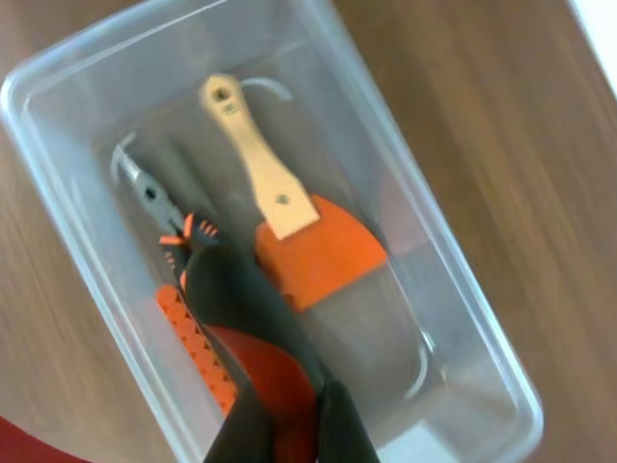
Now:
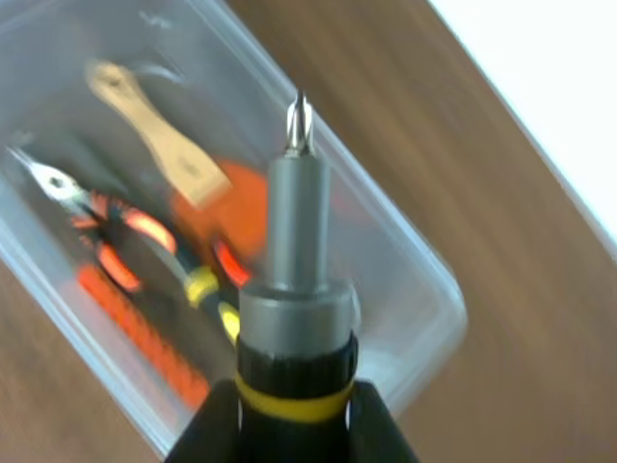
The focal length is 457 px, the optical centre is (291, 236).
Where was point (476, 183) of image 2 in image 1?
[589, 254]
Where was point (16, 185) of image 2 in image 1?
[112, 187]
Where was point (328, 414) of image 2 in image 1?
moved
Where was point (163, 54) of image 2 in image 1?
[274, 66]
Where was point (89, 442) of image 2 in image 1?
[145, 445]
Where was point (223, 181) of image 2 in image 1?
[312, 216]
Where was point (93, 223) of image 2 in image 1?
[178, 241]
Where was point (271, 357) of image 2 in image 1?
moved
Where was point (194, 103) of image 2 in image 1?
[297, 124]
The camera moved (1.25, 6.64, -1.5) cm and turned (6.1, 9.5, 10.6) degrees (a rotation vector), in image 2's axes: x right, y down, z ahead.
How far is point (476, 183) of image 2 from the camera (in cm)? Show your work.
Match in image 1: (589, 254)
Lens distortion: small
Corrected for the turn = (589, 254) rotated by (-6.1, -9.5, -10.6) degrees = (495, 255)
Parallax in y = 255 − 183 = 72 px
Pixels from centre = 255 − 236 = 19 px
Depth = (focal length × move down − pixels from centre × move ahead) ÷ parallax = (457 × 6.64 − 19 × (-1.5)) ÷ 72 = (3034.48 − (-28.5)) ÷ 72 = 3062.98 ÷ 72 = 42.5 cm
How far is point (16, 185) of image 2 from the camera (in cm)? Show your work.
Match in image 1: (112, 187)
Lens distortion: small
Corrected for the turn = (112, 187) rotated by (-6.1, -9.5, -10.6) degrees = (16, 278)
Parallax in y = 278 − 185 = 93 px
Pixels from centre = 278 − 236 = 42 px
Depth = (focal length × move down − pixels from centre × move ahead) ÷ parallax = (457 × 6.64 − 42 × (-1.5)) ÷ 93 = (3034.48 − (-63)) ÷ 93 = 3097.48 ÷ 93 = 33.3 cm
